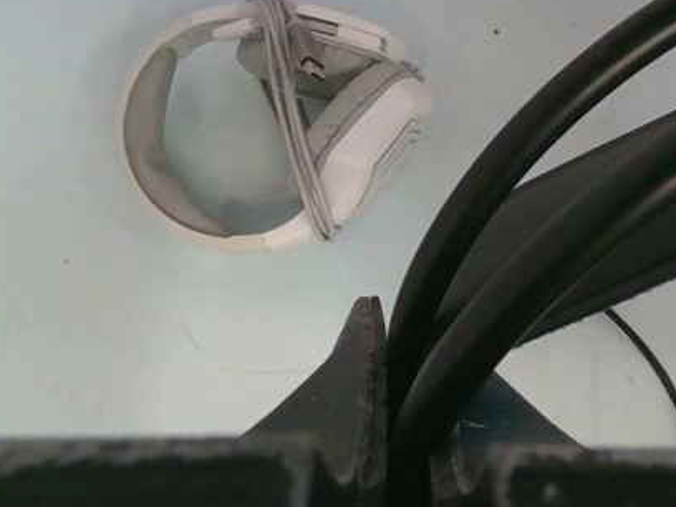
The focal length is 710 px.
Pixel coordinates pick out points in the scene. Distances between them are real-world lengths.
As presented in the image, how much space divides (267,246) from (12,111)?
226 millimetres

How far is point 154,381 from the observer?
19.34 inches

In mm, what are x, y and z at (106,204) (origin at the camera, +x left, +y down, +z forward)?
(161, -35, 525)

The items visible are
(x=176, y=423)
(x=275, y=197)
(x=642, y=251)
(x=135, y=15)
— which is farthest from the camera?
(x=135, y=15)

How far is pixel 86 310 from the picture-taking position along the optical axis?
0.50 meters

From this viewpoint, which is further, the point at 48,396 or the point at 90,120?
the point at 90,120

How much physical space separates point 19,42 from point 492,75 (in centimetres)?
36.4

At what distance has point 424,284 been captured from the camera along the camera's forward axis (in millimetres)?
104

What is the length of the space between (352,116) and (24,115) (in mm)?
257

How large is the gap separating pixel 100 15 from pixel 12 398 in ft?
0.95

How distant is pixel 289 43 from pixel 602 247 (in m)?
0.41

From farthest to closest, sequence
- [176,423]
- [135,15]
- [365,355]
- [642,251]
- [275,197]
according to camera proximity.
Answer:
[135,15] → [275,197] → [176,423] → [365,355] → [642,251]

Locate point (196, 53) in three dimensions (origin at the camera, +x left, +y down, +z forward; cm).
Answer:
(10.7, -15.4, 56.0)

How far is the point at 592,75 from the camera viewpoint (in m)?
0.09

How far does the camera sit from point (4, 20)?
0.56 m

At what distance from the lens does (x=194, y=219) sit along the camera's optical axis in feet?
1.59

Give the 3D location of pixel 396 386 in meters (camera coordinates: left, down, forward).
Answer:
(-0.009, 0.019, 0.104)

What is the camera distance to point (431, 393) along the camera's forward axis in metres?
0.09

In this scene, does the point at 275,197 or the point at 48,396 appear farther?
the point at 275,197

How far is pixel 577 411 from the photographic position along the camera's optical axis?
0.49 meters

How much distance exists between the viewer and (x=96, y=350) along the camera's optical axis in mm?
497

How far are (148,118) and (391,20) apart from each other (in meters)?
0.21

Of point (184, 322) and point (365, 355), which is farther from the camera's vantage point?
point (184, 322)
